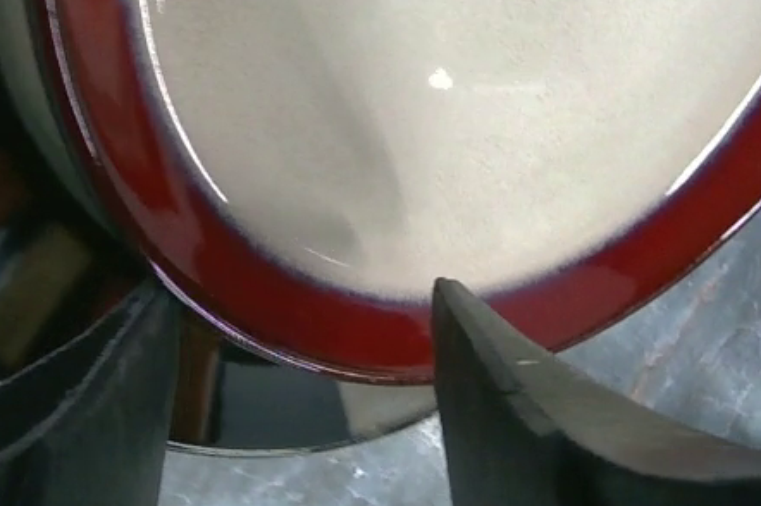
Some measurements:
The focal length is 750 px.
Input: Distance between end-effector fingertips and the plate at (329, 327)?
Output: 8 millimetres
